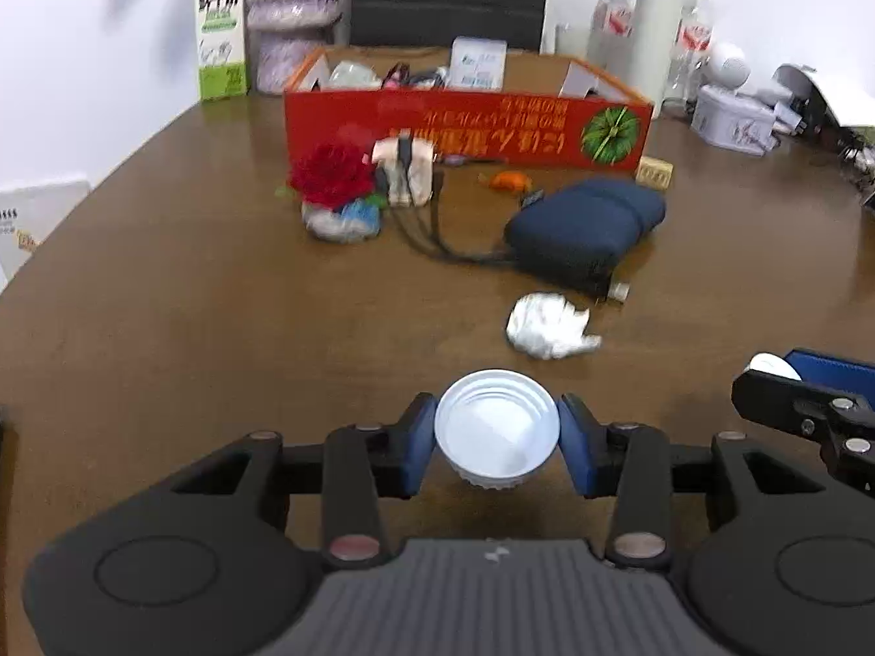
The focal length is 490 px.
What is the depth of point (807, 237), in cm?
40.2
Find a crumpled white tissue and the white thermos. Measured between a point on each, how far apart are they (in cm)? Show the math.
Crumpled white tissue: at (549, 324), depth: about 23.3 cm
White thermos: at (656, 28), depth: about 56.7 cm
Gap in the image plane: about 41.0 cm
Depth gap = 56.7 - 23.3 = 33.4 cm
Distance = sqrt(gap in the image plane^2 + depth gap^2) = sqrt(41.0^2 + 33.4^2) = 52.9 cm
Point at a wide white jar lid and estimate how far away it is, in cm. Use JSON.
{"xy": [496, 428], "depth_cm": 13.3}
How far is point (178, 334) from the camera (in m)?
0.22
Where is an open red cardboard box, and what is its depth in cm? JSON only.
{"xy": [467, 129], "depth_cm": 39.8}
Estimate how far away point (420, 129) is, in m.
0.39
